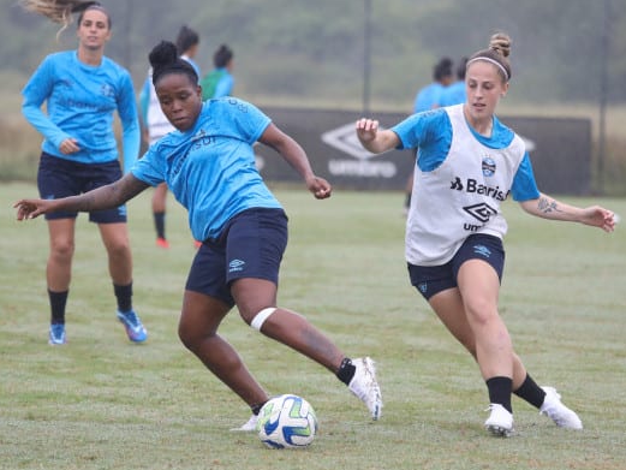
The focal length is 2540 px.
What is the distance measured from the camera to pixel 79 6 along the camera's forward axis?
16508mm

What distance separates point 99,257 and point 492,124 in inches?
555

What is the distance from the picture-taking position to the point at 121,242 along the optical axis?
634 inches

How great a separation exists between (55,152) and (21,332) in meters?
1.53

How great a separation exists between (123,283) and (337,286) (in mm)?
5787

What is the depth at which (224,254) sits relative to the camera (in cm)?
1101

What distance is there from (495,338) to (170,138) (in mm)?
1691

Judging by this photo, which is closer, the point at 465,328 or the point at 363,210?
the point at 465,328

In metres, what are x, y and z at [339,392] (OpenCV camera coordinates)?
(0.14, 0.84, 13.49)

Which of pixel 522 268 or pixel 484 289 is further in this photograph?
pixel 522 268

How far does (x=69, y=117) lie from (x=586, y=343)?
3.78m

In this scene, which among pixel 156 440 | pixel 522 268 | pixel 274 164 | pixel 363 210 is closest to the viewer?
pixel 156 440

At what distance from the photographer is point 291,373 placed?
14.5 metres

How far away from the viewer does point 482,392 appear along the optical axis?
13636 mm

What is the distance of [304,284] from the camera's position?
73.1 feet

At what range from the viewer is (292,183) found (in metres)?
46.0

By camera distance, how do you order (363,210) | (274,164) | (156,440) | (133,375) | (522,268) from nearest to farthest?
(156,440), (133,375), (522,268), (363,210), (274,164)

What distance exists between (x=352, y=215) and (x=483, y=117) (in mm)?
24972

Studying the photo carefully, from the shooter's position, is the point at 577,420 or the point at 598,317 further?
the point at 598,317

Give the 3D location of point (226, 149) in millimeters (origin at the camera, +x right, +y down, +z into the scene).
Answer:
(-379, -374, 11150)

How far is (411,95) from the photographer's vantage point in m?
60.8

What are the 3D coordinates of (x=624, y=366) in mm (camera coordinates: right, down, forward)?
(1886, 794, 15397)

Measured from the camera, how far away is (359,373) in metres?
10.6
